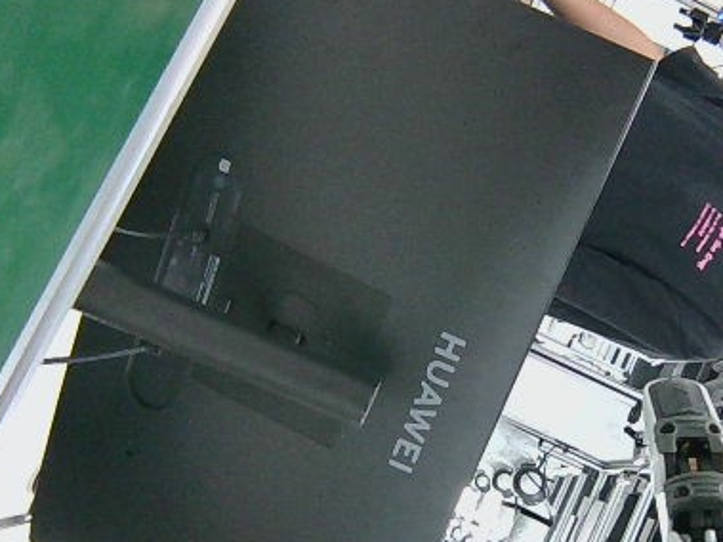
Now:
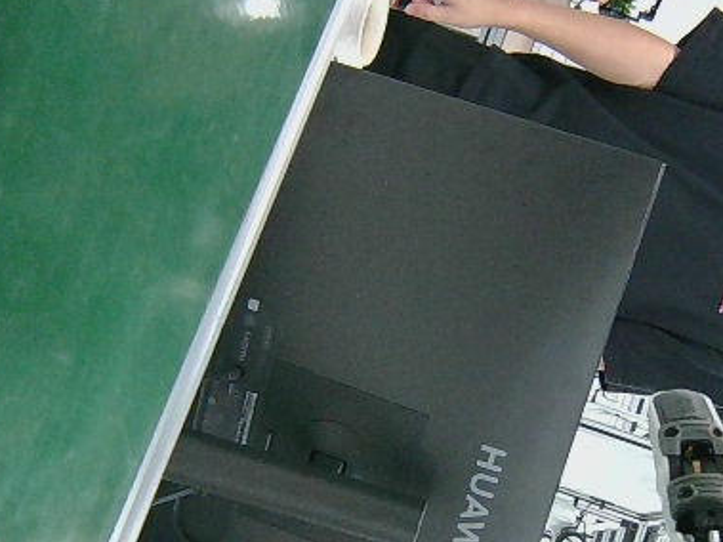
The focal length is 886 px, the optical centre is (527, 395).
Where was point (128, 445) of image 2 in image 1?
[60, 207]
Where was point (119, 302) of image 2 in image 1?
[55, 33]
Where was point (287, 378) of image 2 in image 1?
[252, 246]
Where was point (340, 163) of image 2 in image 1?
[326, 27]
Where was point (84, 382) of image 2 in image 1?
[12, 111]
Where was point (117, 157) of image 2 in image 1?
out of view
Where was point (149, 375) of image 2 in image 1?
[87, 135]
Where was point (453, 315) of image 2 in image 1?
[426, 198]
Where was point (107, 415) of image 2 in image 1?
[37, 160]
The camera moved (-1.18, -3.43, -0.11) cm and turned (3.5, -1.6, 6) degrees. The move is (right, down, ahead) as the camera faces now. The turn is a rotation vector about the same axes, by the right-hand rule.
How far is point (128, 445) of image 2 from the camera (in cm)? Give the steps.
In image 1: (60, 207)
Lens distortion: small
Without the rotation = (60, 207) rotated by (-3.5, 1.6, -6) degrees = (81, 312)
Parallax in y = 312 - 445 = -133 px
Pixels from centre = 312 - 395 = -83 px
Depth = (focal length * move down - pixels from centre * move ahead) / parallax = (886 * (-3.43) - (-83) * (-0.11)) / (-133) = (-3038.98 - 9.13) / (-133) = -3048.11 / (-133) = 22.9 cm
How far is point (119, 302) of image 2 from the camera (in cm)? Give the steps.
In image 1: (55, 33)
Lens distortion: small
Without the rotation = (55, 33) rotated by (-3.5, 1.6, -6) degrees = (65, 147)
Parallax in y = 147 - 302 = -155 px
Pixels from centre = 147 - 395 = -248 px
Depth = (focal length * move down - pixels from centre * move ahead) / parallax = (886 * (-3.43) - (-248) * (-0.11)) / (-155) = (-3038.98 - 27.28) / (-155) = -3066.26 / (-155) = 19.8 cm
